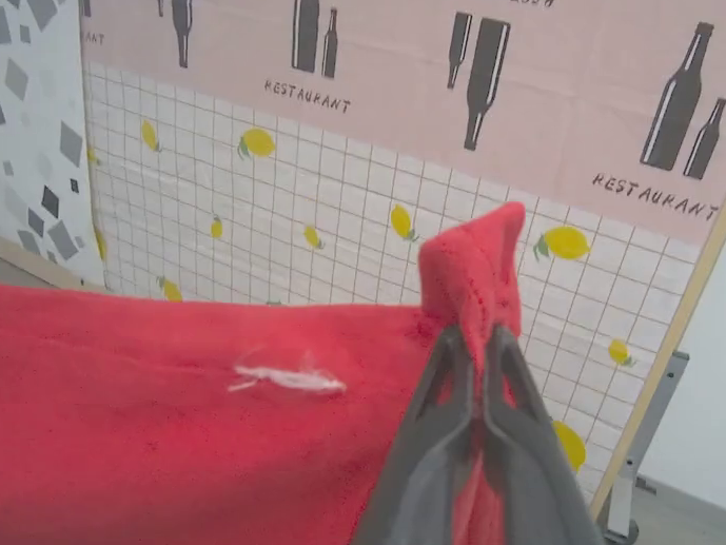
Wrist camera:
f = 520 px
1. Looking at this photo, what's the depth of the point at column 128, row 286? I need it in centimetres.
Around 126.3 cm.
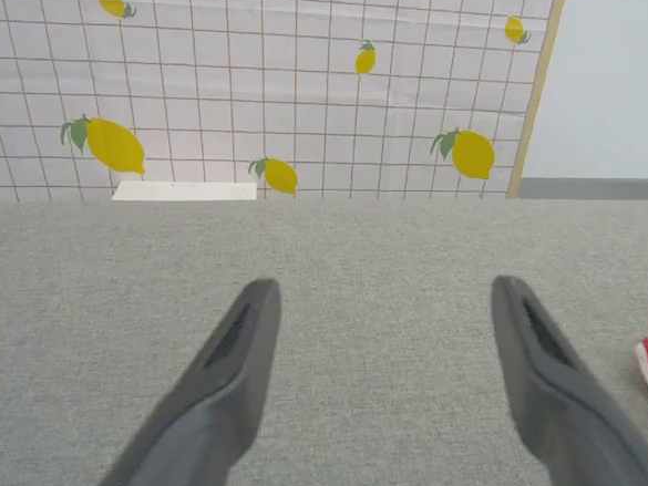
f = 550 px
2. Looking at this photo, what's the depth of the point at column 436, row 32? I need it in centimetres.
Around 76.9 cm.
